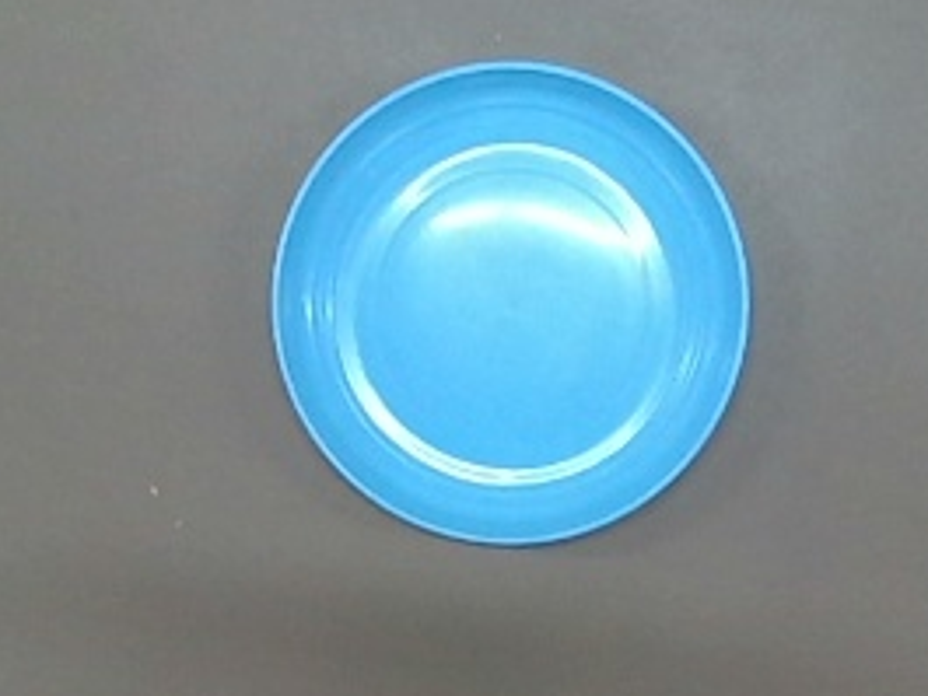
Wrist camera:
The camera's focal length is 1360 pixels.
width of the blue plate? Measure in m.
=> 0.196 meters
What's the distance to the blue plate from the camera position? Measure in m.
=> 0.571 meters
